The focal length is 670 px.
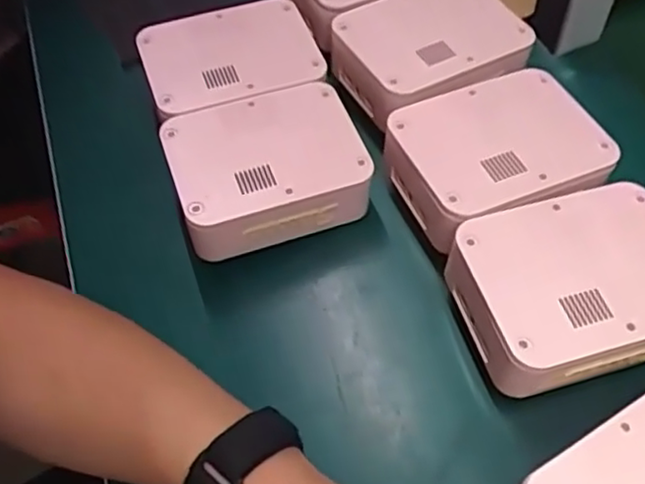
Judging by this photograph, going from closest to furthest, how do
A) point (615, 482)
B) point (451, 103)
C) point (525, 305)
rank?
point (615, 482), point (525, 305), point (451, 103)

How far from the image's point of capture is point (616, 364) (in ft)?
1.20

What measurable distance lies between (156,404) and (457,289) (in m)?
0.19

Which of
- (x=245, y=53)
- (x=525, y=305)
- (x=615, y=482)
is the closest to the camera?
(x=615, y=482)

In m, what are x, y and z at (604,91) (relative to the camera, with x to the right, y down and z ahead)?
(0.226, -0.120, 0.535)

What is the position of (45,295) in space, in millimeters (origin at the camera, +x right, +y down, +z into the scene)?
(-163, 32, 392)

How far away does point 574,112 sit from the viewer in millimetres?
440

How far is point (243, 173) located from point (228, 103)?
0.07m

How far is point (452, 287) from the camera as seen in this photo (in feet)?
1.35

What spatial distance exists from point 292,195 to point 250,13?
184 millimetres

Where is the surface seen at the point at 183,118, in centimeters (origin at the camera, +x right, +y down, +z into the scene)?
(-9.7, -8.7, 46.8)

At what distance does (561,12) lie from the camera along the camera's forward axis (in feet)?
1.67

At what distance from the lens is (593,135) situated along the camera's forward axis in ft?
1.42

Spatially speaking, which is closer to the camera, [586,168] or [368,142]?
[586,168]

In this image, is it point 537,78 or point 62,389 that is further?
point 537,78

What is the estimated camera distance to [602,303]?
1.190 feet

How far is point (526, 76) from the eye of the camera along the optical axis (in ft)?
1.53

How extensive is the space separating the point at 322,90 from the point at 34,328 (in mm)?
247

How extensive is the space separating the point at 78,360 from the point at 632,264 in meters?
0.31

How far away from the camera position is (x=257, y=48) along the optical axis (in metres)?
0.50

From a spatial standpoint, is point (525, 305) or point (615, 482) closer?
point (615, 482)

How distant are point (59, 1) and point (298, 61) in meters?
0.31

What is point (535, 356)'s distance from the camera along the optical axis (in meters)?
0.35
